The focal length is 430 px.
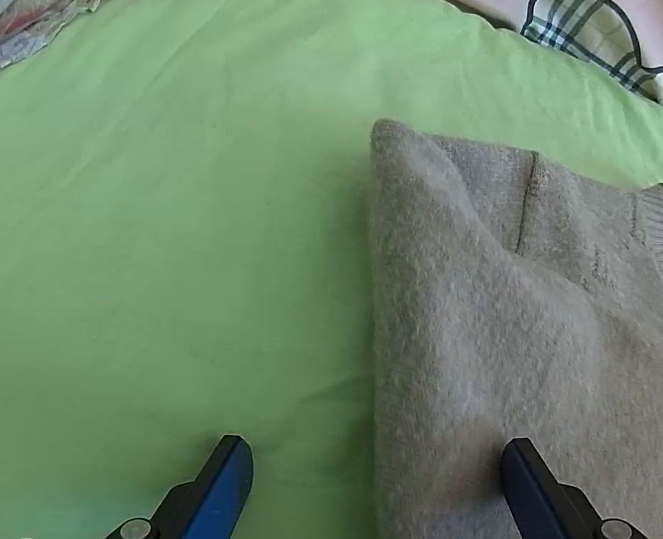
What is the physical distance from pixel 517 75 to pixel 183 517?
0.292 meters

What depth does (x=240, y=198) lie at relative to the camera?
155mm

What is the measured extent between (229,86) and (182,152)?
46mm

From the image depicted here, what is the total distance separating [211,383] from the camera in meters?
0.119

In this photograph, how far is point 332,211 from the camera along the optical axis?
6.22 inches

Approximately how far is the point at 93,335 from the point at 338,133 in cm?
12.3

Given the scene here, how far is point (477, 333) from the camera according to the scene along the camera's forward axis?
12.1 cm

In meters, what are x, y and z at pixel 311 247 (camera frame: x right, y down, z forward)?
(-0.007, -0.008, 0.149)

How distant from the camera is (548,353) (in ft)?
0.414

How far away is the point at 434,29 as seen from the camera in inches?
9.72

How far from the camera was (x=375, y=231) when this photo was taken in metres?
0.137

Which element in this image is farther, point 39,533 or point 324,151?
point 324,151

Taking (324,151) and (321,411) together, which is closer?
(321,411)

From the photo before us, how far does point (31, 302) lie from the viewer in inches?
4.74

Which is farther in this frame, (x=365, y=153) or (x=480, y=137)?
(x=480, y=137)

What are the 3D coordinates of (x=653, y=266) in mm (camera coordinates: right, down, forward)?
(163, -7, 178)

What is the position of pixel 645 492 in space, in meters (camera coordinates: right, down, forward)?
(0.110, 0.075, 0.108)

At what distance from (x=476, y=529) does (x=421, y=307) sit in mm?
63

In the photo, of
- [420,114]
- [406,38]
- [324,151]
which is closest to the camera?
[324,151]

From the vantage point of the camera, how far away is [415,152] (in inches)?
5.89

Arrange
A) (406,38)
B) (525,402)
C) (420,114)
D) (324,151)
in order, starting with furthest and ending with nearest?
(406,38)
(420,114)
(324,151)
(525,402)

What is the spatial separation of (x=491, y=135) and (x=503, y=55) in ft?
0.330

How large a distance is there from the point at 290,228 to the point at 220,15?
0.526ft
